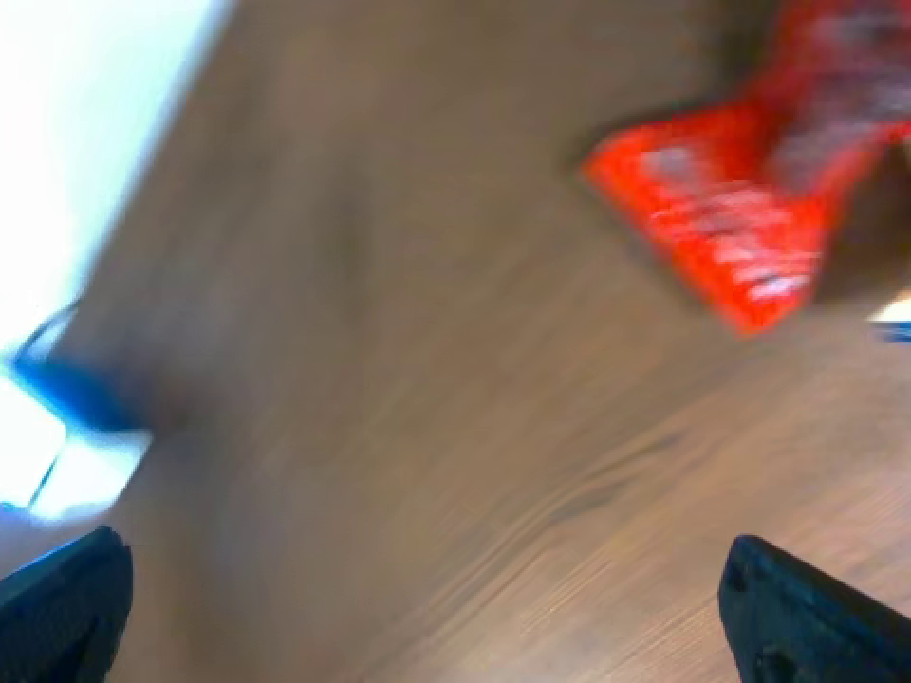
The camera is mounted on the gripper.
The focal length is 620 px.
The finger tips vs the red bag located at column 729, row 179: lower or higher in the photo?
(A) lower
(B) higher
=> (A) lower
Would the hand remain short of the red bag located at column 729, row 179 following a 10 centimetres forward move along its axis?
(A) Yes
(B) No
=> (A) Yes
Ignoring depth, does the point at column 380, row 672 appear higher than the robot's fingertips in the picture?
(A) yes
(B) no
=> (B) no
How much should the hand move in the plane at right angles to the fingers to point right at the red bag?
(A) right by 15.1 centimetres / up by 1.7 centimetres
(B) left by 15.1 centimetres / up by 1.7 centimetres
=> (A) right by 15.1 centimetres / up by 1.7 centimetres
